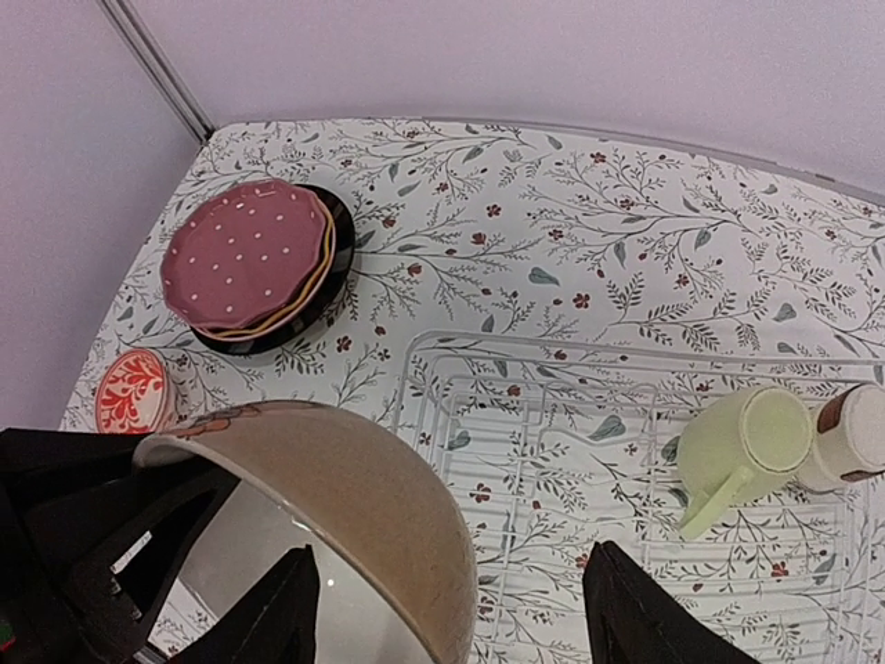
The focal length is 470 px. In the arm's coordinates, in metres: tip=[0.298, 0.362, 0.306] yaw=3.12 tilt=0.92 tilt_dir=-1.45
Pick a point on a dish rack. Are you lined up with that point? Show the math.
Dish rack: pixel (551, 436)
Spot straight below the gripper: (453, 569)
Offset right in the picture ≈ 0.034 m
Offset up in the picture ≈ 0.096 m
Picture right, in the arm's axes = (cos(yaw), sin(yaw)) = (cos(3.12), sin(3.12)) = (-1.000, 0.022)
Picture up, in the arm's axes = (-sin(yaw), cos(yaw)) = (-0.022, -1.000)
Move = offset right * picture right + offset up * picture up = 0.034 * (-1.000, 0.022) + 0.096 * (-0.022, -1.000) = (-0.036, -0.095) m
Target = tip + move = (0.298, 0.362) + (-0.036, -0.095) = (0.262, 0.267) m
Distance to move = sqrt((-0.036)^2 + (-0.095)^2) = 0.102 m
Lined up (within 0.02 m)? 0.102 >= 0.02, so no
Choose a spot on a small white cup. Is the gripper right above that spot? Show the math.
Small white cup: pixel (846, 455)
Spot straight below the gripper: (453, 569)
Offset right in the picture ≈ 0.243 m
Offset up in the picture ≈ 0.027 m
Picture right, in the arm's axes = (cos(yaw), sin(yaw)) = (cos(3.12), sin(3.12)) = (-1.000, 0.022)
Picture up, in the arm's axes = (-sin(yaw), cos(yaw)) = (-0.022, -1.000)
Move = offset right * picture right + offset up * picture up = 0.243 * (-1.000, 0.022) + 0.027 * (-0.022, -1.000) = (-0.244, -0.022) m
Target = tip + move = (0.298, 0.362) + (-0.244, -0.022) = (0.054, 0.340) m
Distance to move = sqrt((-0.244)^2 + (-0.022)^2) = 0.245 m
Lined up (within 0.02 m)? 0.245 >= 0.02, so no
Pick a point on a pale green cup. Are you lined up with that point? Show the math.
Pale green cup: pixel (744, 446)
Spot straight below the gripper: (453, 569)
Offset right in the picture ≈ 0.148 m
Offset up in the picture ≈ 0.046 m
Picture right, in the arm's axes = (cos(yaw), sin(yaw)) = (cos(3.12), sin(3.12)) = (-1.000, 0.022)
Picture up, in the arm's axes = (-sin(yaw), cos(yaw)) = (-0.022, -1.000)
Move = offset right * picture right + offset up * picture up = 0.148 * (-1.000, 0.022) + 0.046 * (-0.022, -1.000) = (-0.149, -0.043) m
Target = tip + move = (0.298, 0.362) + (-0.149, -0.043) = (0.149, 0.319) m
Distance to move = sqrt((-0.149)^2 + (-0.043)^2) = 0.155 m
Lined up (within 0.02 m)? 0.155 >= 0.02, so no
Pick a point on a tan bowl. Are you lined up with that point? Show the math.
Tan bowl: pixel (351, 483)
Spot straight below the gripper: (453, 569)
Offset right in the picture ≈ -0.019 m
Offset up in the picture ≈ 0.019 m
Picture right, in the arm's axes = (cos(yaw), sin(yaw)) = (cos(3.12), sin(3.12)) = (-1.000, 0.022)
Picture up, in the arm's axes = (-sin(yaw), cos(yaw)) = (-0.022, -1.000)
Move = offset right * picture right + offset up * picture up = -0.019 * (-1.000, 0.022) + 0.019 * (-0.022, -1.000) = (0.019, -0.019) m
Target = tip + move = (0.298, 0.362) + (0.019, -0.019) = (0.317, 0.343) m
Distance to move = sqrt(0.019^2 + (-0.019)^2) = 0.027 m
Lined up (within 0.02 m)? 0.027 >= 0.02, so no
